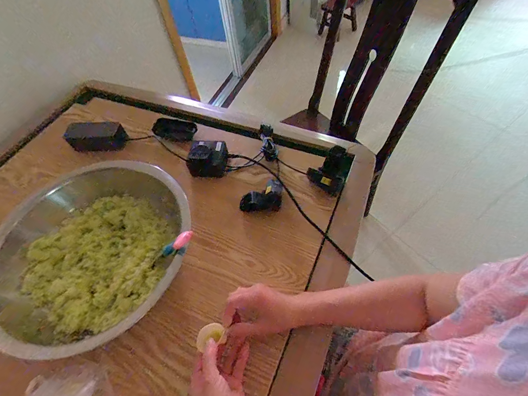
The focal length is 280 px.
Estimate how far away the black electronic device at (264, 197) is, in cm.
57.2
